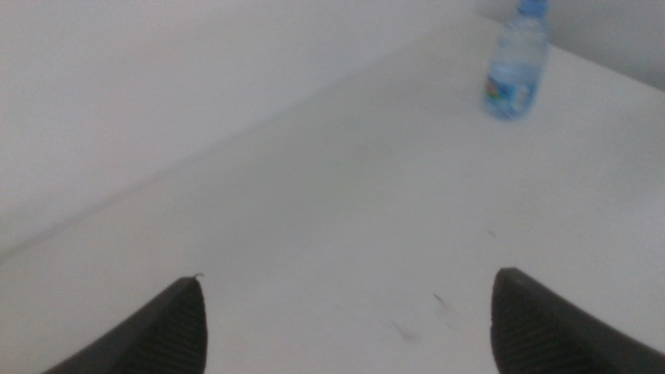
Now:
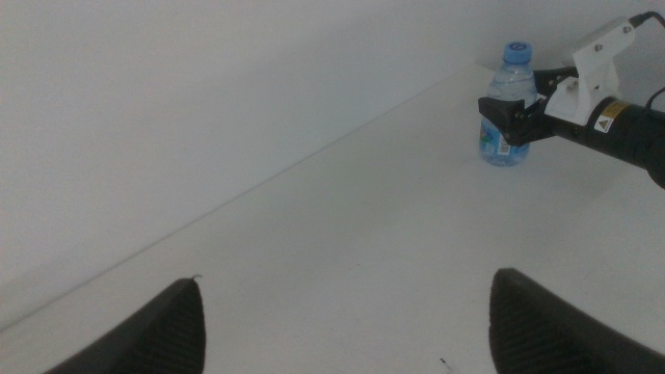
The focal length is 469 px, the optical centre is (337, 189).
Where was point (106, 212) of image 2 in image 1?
[87, 148]
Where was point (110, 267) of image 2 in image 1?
[92, 207]
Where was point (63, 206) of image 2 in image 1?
[42, 139]
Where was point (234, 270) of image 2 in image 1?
[223, 213]
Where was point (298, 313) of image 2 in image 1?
[291, 255]
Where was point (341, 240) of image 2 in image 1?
[333, 185]
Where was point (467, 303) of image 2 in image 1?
[459, 248]
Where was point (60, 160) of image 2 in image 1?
[39, 89]
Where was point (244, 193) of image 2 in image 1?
[231, 136]
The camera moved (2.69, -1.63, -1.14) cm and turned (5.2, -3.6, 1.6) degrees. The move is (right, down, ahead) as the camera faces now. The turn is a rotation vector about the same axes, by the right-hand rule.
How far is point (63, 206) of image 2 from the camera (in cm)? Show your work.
In image 1: (42, 139)
Lens distortion: small
Without the rotation = (42, 139) rotated by (-5.2, 3.6, -1.6) degrees = (82, 190)
Shift in x = 82 - 63 = 19 px
Pixels from centre = 82 - 337 = -255 px
Depth = (focal length * move right - pixels from centre * move ahead) / shift = (469 * 2.69 - (-255) * (-1.14)) / 19 = (1261.61 - 290.7) / 19 = 970.91 / 19 = 51.1 cm
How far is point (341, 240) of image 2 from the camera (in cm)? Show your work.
In image 1: (333, 185)
Lens distortion: small
Without the rotation = (333, 185) rotated by (-5.2, 3.6, -1.6) degrees = (363, 227)
Shift in x = 363 - 341 = 22 px
Pixels from centre = 363 - 337 = 26 px
Depth = (focal length * move right - pixels from centre * move ahead) / shift = (469 * 2.69 - 26 * (-1.14)) / 22 = (1261.61 - (-29.64)) / 22 = 1291.25 / 22 = 58.7 cm
